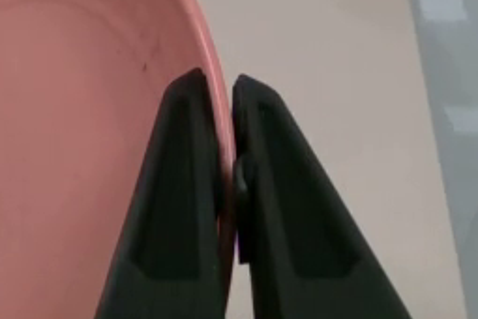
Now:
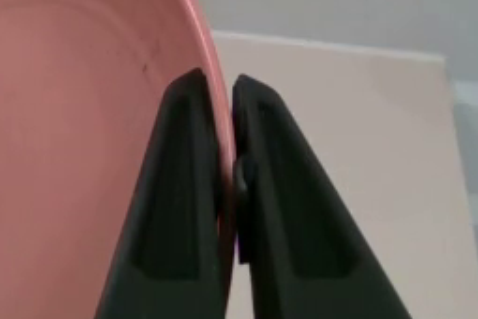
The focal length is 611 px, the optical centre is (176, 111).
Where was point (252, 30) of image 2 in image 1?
out of view
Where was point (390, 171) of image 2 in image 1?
[351, 89]
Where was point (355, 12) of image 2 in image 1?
out of view
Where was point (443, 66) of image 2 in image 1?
out of view
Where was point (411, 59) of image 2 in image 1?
out of view
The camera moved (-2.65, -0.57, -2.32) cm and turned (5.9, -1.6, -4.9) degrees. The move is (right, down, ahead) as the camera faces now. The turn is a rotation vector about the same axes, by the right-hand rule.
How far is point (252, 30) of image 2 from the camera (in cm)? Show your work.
In image 1: out of view, so can't triangulate
Depth ≈ 75.1 cm
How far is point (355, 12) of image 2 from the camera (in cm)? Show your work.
In image 1: out of view, so can't triangulate
Depth ≈ 69.8 cm
